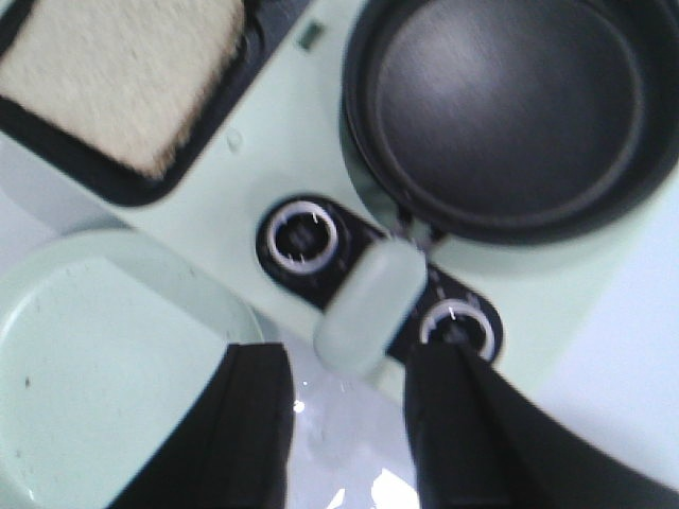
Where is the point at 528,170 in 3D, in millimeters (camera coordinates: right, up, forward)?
(95, 36, 260)

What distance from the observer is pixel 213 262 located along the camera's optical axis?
0.855 feet

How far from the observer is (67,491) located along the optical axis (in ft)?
1.000

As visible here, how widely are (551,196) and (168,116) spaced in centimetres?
19.2

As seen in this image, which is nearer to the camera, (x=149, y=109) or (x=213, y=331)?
(x=149, y=109)

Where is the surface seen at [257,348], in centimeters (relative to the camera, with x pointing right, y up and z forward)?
(-1.8, -2.4, 11.7)

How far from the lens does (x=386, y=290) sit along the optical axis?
0.218m

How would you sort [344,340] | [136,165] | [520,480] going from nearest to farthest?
[520,480] → [344,340] → [136,165]

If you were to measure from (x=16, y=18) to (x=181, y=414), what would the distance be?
23.7 cm

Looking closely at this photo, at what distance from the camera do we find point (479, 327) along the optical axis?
231 millimetres

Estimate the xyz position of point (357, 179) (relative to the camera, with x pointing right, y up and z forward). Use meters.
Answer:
(0.010, 0.031, 0.260)

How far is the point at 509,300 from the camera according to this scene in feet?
0.823

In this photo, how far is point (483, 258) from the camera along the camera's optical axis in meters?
0.253

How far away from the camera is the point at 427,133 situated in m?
0.262

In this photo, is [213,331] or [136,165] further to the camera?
[213,331]

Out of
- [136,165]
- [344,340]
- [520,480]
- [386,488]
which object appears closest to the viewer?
[520,480]

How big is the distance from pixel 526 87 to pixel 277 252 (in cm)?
15.2

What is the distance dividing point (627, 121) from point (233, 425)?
249 mm

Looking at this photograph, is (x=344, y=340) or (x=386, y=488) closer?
(x=344, y=340)

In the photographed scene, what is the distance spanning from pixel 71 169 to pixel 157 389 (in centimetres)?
13.3

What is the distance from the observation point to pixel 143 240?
1.007 feet

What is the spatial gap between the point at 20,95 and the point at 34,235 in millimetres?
93

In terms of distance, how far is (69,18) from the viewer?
27.1 centimetres
